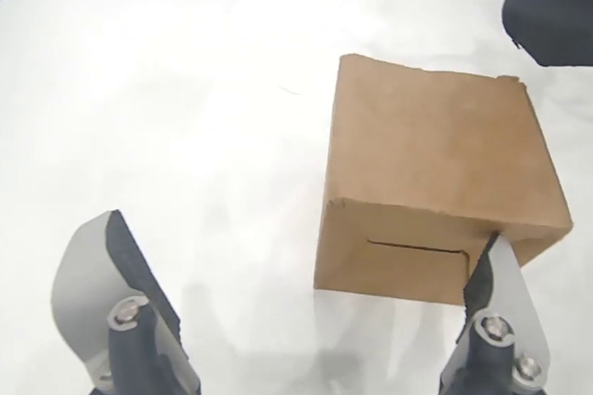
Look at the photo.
1. For my lab report, what is the width of the carton at (442, 162)?
80 millimetres
2. Checking: how far is the carton at (442, 162) from my camera right now?
111 millimetres
